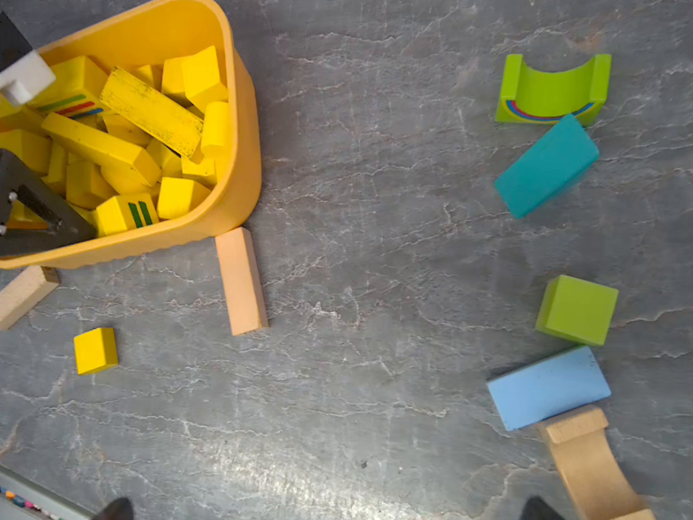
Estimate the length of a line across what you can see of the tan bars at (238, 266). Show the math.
True size ≈ 7.4 cm
Edges: (232, 230), (251, 331)
Apparent size = sqrt((251 - 232)^2 + (331 - 230)^2) = 103 px
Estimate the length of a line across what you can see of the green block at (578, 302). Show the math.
True size ≈ 3.3 cm
Edges: (568, 340), (585, 280)
Apparent size = sqrt((585 - 568)^2 + (340 - 280)^2) = 62 px
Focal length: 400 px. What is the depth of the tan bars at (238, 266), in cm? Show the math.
Distance = focal length * true size / apparent size = 400 * 7.4 / 103 = 28.7 cm
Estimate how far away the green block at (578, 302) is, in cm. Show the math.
Distance = focal length * true size / apparent size = 400 * 3.3 / 62 = 21.3 cm
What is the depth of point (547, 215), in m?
0.26
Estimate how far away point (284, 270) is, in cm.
30.6
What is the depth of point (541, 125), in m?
0.27
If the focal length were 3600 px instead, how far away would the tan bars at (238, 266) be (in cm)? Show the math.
Distance = focal length * true size / apparent size = 3600 * 7.4 / 103 = 258.6 cm
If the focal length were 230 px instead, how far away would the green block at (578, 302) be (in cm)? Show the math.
Distance = focal length * true size / apparent size = 230 * 3.3 / 62 = 12.2 cm
